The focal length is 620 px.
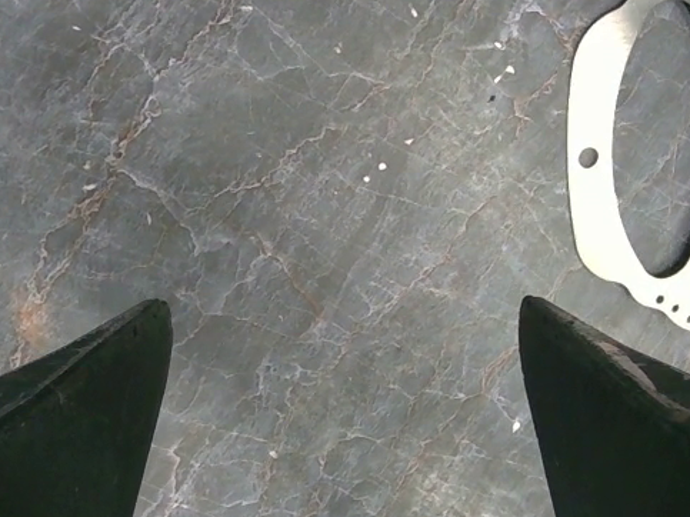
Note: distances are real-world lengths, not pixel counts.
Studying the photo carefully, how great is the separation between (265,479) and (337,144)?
136mm

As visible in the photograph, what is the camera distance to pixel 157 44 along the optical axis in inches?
7.82

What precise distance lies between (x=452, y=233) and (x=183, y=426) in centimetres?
12.7

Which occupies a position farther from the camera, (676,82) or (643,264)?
(643,264)

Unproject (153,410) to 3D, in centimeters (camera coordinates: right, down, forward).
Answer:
(-4.3, 3.4, 13.9)

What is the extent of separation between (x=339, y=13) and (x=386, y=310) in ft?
0.367

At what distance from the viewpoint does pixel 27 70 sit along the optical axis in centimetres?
19.2

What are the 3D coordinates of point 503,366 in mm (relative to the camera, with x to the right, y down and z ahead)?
(67, 46, 264)

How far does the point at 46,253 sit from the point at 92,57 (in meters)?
0.067

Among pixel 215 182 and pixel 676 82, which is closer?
pixel 215 182

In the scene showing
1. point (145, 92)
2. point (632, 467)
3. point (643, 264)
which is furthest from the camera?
point (643, 264)

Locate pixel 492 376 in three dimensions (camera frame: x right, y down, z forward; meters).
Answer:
(0.062, 0.050, 0.264)

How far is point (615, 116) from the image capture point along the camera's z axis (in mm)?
244

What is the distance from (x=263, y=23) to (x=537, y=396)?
147 millimetres

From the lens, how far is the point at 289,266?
0.753 ft

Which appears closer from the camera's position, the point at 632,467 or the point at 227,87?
the point at 632,467

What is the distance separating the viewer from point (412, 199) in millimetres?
234

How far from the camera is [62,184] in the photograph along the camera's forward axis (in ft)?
0.668

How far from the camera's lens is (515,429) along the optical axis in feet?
0.899

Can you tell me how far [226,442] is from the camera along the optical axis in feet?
0.799

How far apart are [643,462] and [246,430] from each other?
0.181m

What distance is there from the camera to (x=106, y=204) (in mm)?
209

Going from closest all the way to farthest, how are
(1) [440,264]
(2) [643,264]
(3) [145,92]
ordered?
(3) [145,92]
(1) [440,264]
(2) [643,264]
